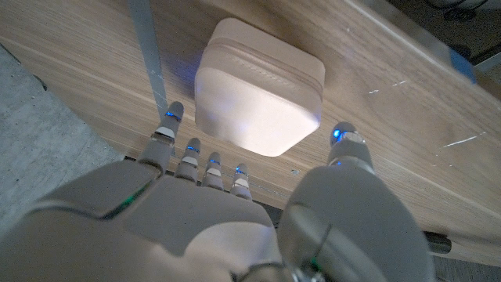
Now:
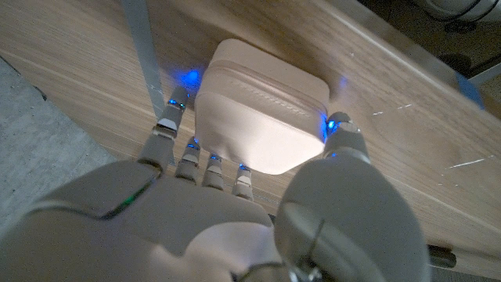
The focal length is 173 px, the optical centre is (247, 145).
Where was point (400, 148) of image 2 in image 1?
[395, 128]
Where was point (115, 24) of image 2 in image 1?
[115, 5]
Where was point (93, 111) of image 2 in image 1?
[94, 101]
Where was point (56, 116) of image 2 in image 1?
[57, 107]
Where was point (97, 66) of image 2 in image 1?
[97, 52]
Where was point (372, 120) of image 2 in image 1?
[368, 99]
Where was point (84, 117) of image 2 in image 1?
[84, 108]
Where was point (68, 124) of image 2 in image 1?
[69, 115]
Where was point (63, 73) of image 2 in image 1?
[64, 60]
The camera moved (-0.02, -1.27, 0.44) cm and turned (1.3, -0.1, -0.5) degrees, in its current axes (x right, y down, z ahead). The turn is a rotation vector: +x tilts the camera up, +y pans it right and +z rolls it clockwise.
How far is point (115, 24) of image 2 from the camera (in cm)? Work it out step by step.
In image 1: (115, 5)
Lens distortion: small, but non-square pixels can throw off triangulation
Estimated depth ≈ 13.6 cm
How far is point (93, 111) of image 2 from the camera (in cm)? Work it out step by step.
In image 1: (94, 101)
Lens distortion: small
With the camera's turn undone = (94, 101) rotated by (-1.3, 0.1, 0.5) degrees = (96, 104)
Parallax in y = 104 − 111 = -7 px, too small to triangulate
Estimated depth ≈ 30.1 cm
